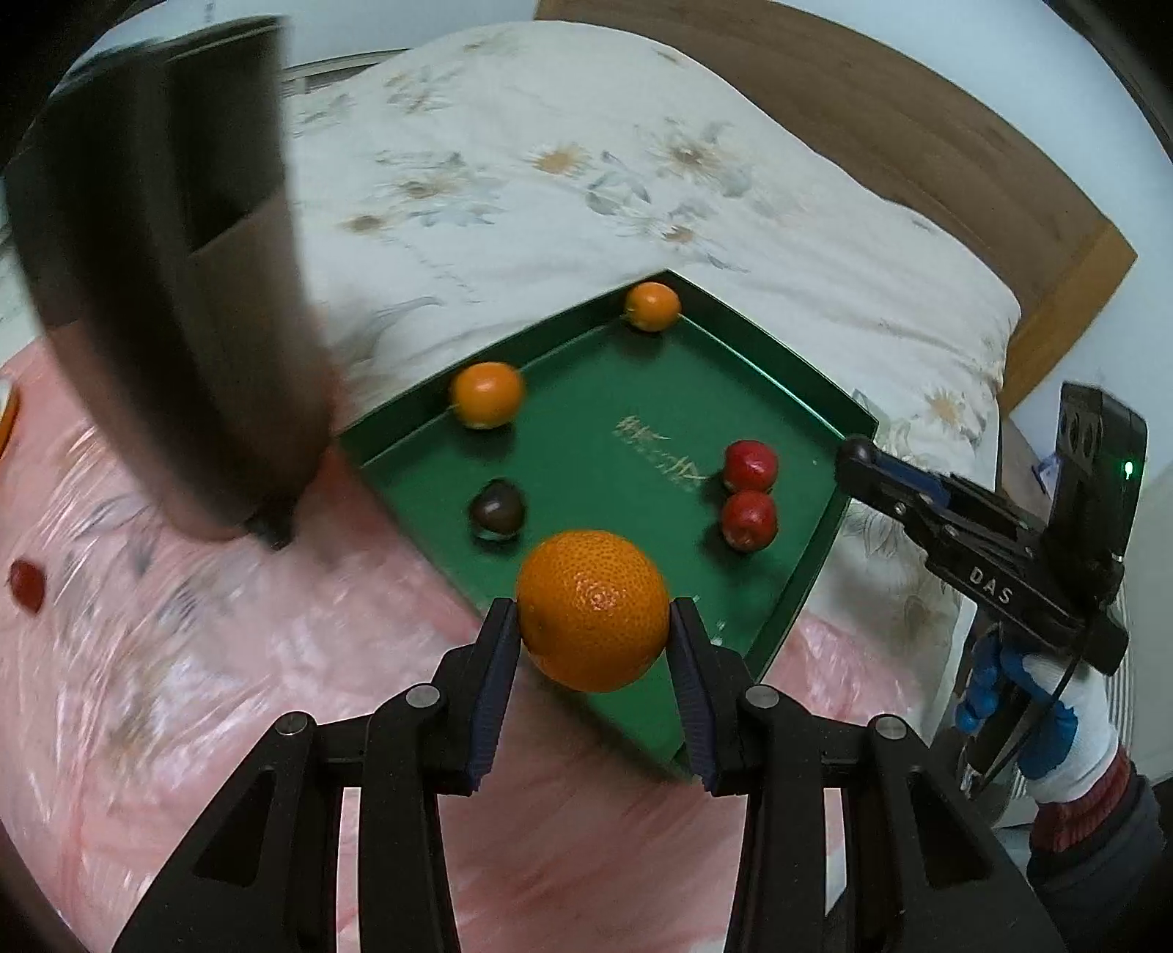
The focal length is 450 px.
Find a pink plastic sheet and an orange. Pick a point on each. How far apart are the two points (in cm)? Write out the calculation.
Pink plastic sheet: at (559, 865), depth ≈ 12.9 cm
Orange: at (592, 600), depth ≈ 10.5 cm
Difference in the image plane ≈ 11.8 cm
Depth difference = 12.9 - 10.5 = 2.4 cm
Straight-line distance = √(difference in the image plane² + depth difference²) = √(11.8² + 2.4²) = 12.0 cm
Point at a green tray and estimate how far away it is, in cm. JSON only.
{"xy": [616, 441], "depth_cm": 26.7}
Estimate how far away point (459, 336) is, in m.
0.279
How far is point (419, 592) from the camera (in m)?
0.187
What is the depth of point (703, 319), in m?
0.353
